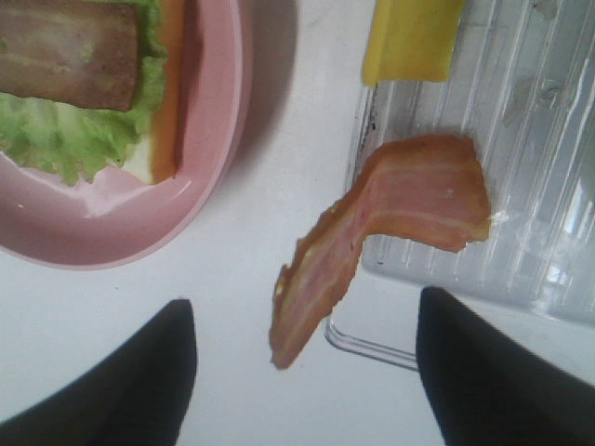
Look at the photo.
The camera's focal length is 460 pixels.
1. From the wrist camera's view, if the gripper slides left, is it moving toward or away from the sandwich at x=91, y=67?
Toward
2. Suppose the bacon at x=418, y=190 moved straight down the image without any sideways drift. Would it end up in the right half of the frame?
Yes
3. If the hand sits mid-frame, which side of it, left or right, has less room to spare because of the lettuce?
Left
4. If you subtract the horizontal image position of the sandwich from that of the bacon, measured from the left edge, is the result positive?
Yes
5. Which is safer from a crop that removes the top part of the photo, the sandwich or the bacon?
The bacon
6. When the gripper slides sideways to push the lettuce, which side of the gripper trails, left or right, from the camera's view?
Right
